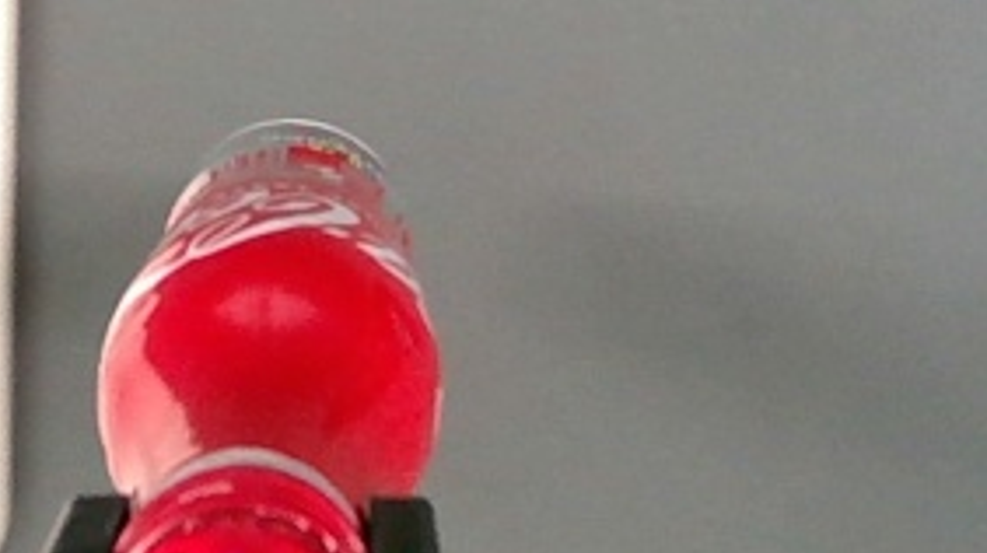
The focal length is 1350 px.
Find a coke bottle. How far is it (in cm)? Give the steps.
Pixel: (274, 362)
Edge pixels: (106, 456), (428, 456)
Size in pixels = 428 - 106 = 322 px
Physical size ~ 4.5 cm
Depth = focal length * physical size / size in pixels = 1350 * 4.5 / 322 = 18.9 cm
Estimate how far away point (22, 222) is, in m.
0.495
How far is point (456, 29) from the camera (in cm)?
47.6
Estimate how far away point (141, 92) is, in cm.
48.6
